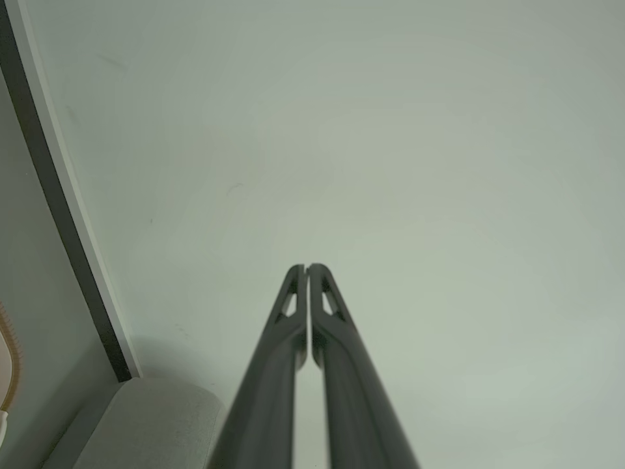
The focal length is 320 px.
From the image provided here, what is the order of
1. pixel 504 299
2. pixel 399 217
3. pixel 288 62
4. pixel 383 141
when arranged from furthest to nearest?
pixel 504 299, pixel 399 217, pixel 383 141, pixel 288 62

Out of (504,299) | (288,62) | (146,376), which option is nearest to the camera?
(288,62)

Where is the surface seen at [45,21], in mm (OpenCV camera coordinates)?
(-417, -336, 473)

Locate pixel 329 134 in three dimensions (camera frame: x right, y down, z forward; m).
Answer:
(0.029, -0.174, 0.561)

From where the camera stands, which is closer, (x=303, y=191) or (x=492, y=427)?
(x=303, y=191)

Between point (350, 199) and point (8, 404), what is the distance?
58.2 centimetres

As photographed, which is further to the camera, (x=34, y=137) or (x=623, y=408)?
(x=623, y=408)

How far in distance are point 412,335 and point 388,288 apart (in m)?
0.159

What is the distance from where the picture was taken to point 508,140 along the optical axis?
1.876 feet

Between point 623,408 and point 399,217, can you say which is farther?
point 623,408

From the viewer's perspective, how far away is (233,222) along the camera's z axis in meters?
0.630

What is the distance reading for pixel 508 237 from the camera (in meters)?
0.656

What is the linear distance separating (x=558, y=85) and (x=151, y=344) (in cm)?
99.9

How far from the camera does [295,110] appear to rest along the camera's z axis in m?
0.542

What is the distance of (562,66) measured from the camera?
52.0cm

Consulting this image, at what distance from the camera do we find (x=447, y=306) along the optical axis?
2.400 ft

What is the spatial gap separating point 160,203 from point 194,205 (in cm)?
6.7

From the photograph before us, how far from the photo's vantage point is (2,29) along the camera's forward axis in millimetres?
467

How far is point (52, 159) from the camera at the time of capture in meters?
0.554

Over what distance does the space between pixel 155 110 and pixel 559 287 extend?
2.951 feet

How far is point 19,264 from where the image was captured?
1.744 feet

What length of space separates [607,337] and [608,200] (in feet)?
1.285

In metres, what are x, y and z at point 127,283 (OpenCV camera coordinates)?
(-0.416, 0.109, 0.691)
